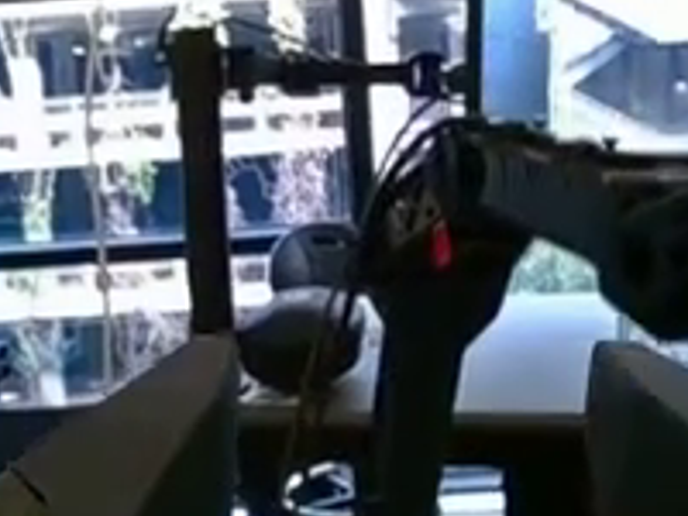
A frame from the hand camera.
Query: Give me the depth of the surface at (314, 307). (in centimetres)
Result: ~120.4 cm.
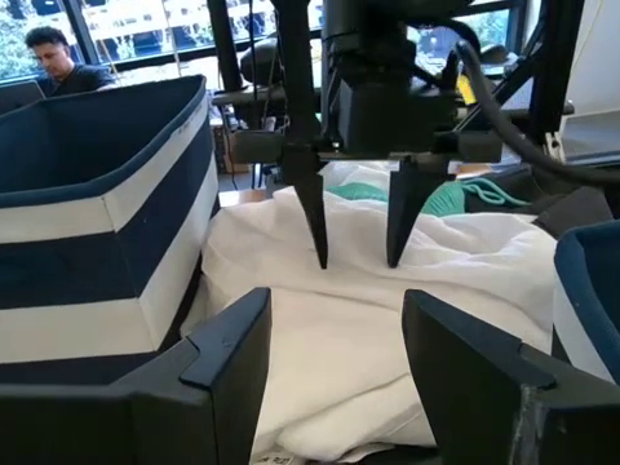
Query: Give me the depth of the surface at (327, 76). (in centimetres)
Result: ~28.1 cm.
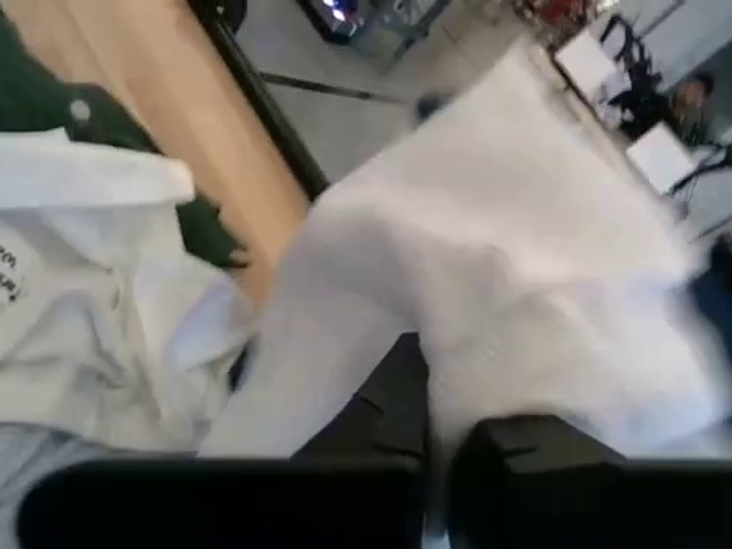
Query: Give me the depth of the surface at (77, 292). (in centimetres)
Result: ~29.2 cm.
